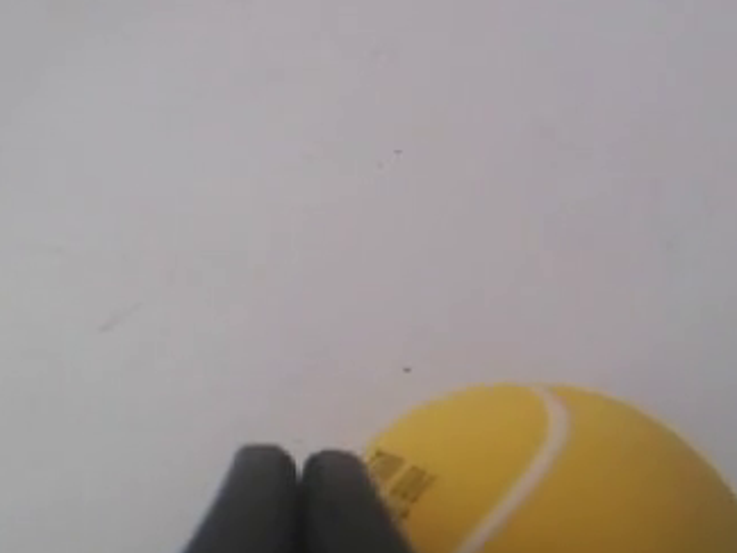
### how far away is the surface at [189, 180] from the camera in this shot
Answer in a sentence.
The depth at the surface at [189, 180] is 190 mm.

### How much further from the lens than the surface at [335, 481] is the surface at [638, 322]? Answer in a sentence.
Seen from the camera, the surface at [638, 322] lies further off than the surface at [335, 481] by about 78 mm.

### From the camera, how far is the surface at [294, 1]? Answer in a sentence.
The camera sees the surface at [294, 1] at a depth of 201 mm.

### At what distance from the camera does the surface at [431, 333] appear? Answer in a sentence.
The camera is separated from the surface at [431, 333] by 184 mm.

### Give me the direct distance from the surface at [638, 322] to the surface at [704, 146]. Answer in a sentence.
From the surface at [638, 322] to the surface at [704, 146] it is 34 mm.

### Is the camera more than 300 mm away from the surface at [704, 146]?
no

